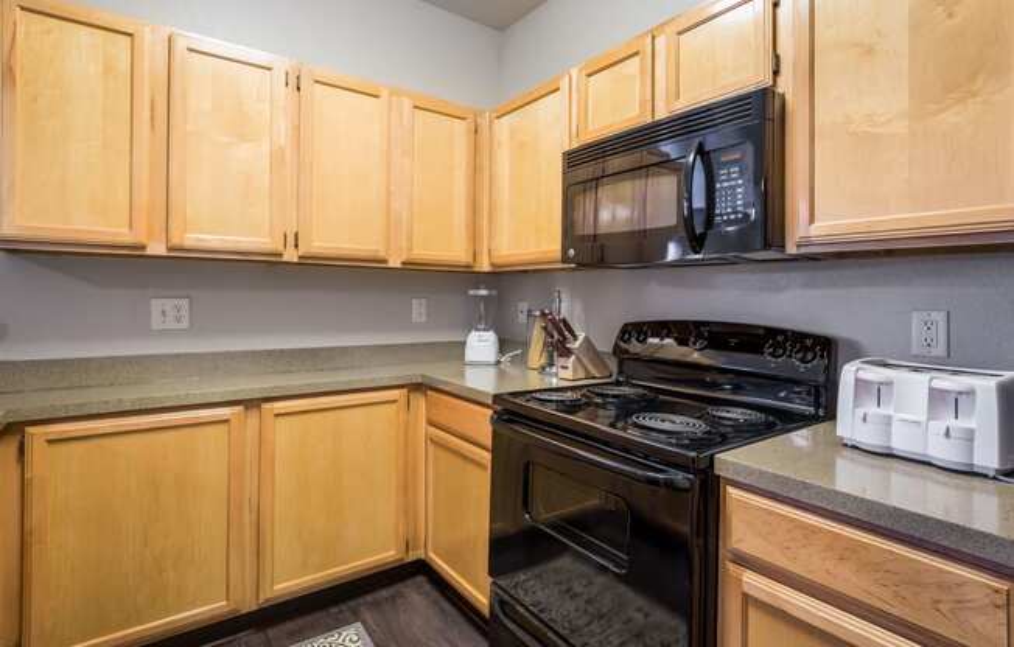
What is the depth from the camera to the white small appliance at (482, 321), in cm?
240.8
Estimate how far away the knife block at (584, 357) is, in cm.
203.5
